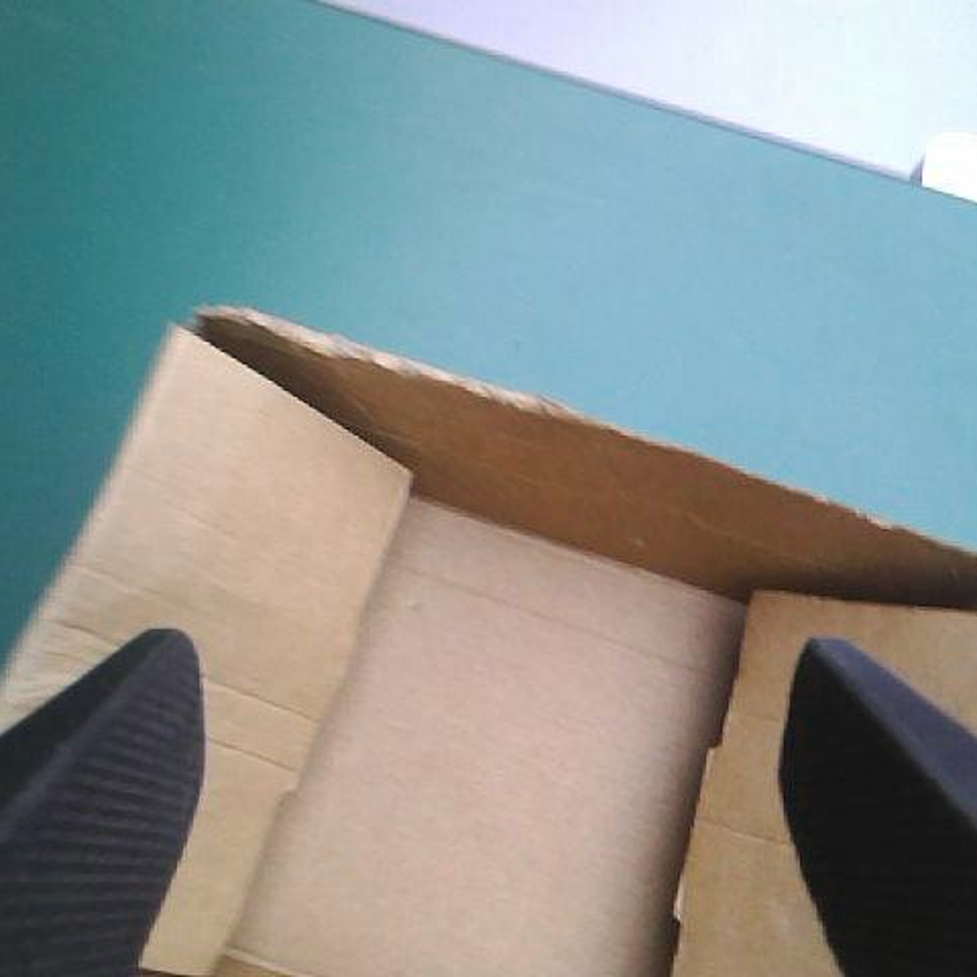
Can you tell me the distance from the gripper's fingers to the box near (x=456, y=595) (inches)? 11.3 inches
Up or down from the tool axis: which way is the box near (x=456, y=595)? down
